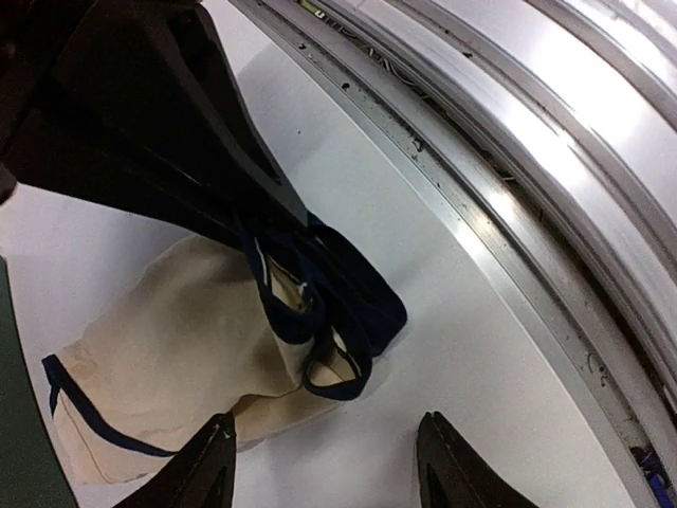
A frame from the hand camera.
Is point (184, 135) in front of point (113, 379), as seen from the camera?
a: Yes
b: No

a

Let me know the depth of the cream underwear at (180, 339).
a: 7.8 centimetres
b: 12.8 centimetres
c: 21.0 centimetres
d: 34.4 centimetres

b

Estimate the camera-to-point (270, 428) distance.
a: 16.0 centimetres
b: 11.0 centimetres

b

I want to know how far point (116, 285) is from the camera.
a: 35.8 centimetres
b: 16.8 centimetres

b

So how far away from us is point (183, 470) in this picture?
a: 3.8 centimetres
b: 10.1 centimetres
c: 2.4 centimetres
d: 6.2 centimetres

d

